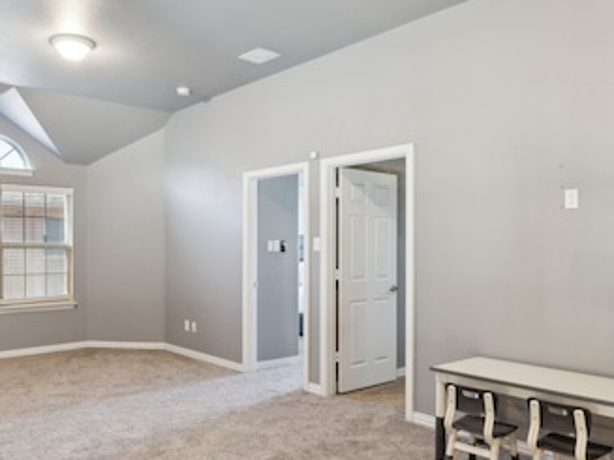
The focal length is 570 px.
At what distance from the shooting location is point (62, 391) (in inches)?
187

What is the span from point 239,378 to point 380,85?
9.56ft

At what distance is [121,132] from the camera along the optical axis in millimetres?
6526

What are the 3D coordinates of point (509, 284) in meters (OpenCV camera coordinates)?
(1.24, 0.34, 3.68)

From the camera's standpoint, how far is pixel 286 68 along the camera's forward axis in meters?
5.15

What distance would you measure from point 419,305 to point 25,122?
15.6 ft

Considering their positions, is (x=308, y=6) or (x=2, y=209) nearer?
(x=308, y=6)

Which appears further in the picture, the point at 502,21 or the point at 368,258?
the point at 368,258

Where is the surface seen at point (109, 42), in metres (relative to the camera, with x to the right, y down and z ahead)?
(-1.55, -1.46, 4.35)

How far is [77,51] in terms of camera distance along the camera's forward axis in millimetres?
4197

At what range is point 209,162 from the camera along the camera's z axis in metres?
6.09

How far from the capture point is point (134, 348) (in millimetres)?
6681

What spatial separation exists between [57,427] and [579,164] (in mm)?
3726

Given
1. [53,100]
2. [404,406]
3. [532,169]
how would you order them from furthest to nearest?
[53,100]
[404,406]
[532,169]

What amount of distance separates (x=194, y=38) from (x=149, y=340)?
3.82 meters

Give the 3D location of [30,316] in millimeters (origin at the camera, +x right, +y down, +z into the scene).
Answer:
(-3246, 1012, 6370)

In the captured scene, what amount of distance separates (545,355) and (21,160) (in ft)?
19.0

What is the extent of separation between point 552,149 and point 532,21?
31.0 inches

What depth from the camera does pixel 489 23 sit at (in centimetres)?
380

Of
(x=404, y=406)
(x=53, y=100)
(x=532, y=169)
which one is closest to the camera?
(x=532, y=169)

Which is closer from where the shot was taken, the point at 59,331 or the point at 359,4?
the point at 359,4

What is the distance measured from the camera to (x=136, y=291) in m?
6.77

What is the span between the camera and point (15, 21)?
3.88 metres
